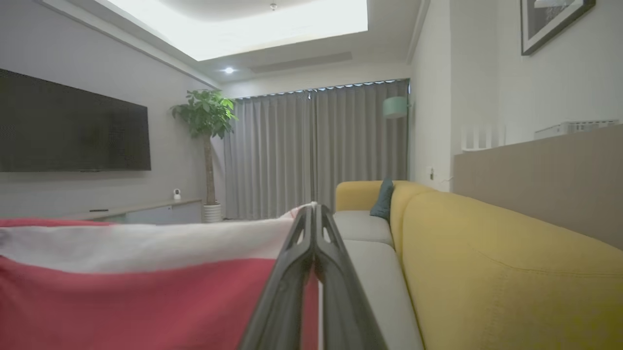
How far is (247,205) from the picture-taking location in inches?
165.52

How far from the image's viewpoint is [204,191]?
3.545 meters

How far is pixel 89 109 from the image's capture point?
6.834ft

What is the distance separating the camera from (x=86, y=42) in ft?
6.952

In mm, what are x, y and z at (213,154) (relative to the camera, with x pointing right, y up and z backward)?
(-1574, 638, -3837)

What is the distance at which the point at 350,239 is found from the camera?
1.549m

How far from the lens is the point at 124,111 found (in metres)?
2.418

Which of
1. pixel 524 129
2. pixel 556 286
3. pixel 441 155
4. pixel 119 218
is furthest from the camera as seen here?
pixel 119 218

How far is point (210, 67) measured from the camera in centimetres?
354.2

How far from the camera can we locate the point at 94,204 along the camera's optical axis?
7.187 feet

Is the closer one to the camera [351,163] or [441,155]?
[441,155]

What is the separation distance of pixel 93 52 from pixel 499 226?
3.333 metres

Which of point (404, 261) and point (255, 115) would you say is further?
point (255, 115)

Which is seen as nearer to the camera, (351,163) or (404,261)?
(404,261)

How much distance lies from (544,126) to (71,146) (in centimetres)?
321.0

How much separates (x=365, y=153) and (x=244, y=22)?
2292mm

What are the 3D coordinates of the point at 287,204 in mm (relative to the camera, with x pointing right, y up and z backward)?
(-410, -166, -3996)

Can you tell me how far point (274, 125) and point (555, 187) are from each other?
374.4 centimetres

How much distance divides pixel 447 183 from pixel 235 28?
9.487ft

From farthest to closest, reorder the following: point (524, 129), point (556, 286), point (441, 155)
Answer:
point (441, 155)
point (524, 129)
point (556, 286)

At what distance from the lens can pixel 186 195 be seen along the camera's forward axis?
3334 millimetres

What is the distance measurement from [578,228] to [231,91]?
176.32 inches

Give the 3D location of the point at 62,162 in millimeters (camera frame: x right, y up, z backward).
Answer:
(-2032, 260, -1861)
